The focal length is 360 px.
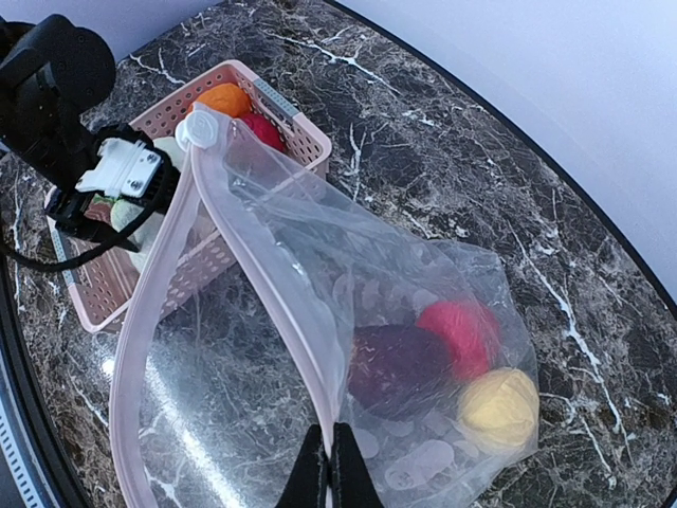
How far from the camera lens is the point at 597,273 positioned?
34.8 centimetres

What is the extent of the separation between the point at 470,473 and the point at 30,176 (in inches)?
29.86

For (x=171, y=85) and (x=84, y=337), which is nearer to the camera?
(x=84, y=337)

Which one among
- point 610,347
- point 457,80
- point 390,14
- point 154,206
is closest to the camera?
point 154,206

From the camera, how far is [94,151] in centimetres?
25.1

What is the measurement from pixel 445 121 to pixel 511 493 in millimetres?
444

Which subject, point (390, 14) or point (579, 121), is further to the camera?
point (390, 14)

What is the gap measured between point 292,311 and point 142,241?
0.959 ft

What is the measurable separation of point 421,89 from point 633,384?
0.47m

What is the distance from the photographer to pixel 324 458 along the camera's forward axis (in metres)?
0.08

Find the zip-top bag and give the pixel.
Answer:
(318, 275)

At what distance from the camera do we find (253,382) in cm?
33.7

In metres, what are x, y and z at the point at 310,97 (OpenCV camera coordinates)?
(-0.025, -0.215, 0.465)

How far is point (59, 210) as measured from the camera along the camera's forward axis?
0.833 ft

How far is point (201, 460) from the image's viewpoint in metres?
0.31

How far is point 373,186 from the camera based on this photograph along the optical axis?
1.333ft

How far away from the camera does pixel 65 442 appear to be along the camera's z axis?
1.033 ft

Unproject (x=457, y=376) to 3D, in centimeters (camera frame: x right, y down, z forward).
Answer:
(11.3, 10.7, 29.4)
